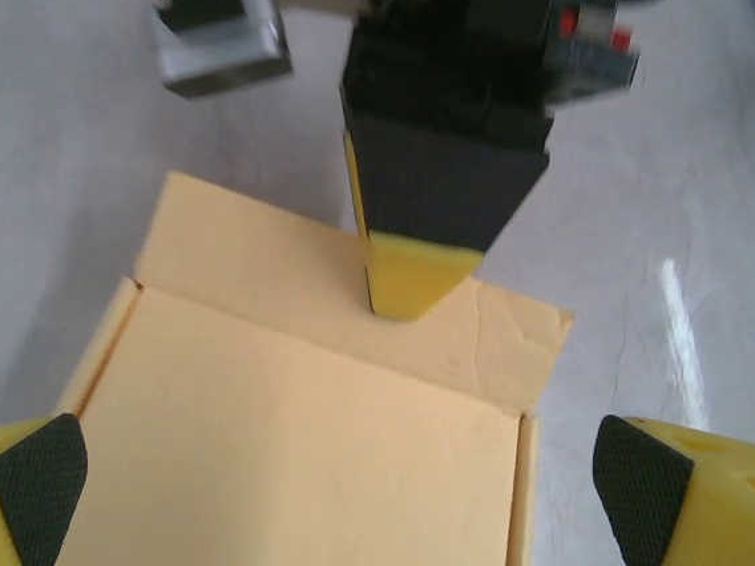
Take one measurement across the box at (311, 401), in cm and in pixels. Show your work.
Actual size ≈ 15.2 cm
Opposite edges: (80, 362), (536, 440)
Size in the image = √((536 − 80)² + (440 − 362)²) = 463 px
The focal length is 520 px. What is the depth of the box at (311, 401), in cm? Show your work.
Depth = focal length × actual size / size in the image = 520 × 15.2 / 463 = 17.1 cm
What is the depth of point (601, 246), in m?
0.281
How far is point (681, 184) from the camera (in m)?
0.317
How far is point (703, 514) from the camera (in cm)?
6.7
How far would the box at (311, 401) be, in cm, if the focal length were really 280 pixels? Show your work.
Depth = focal length × actual size / size in the image = 280 × 15.2 / 463 = 9.2 cm
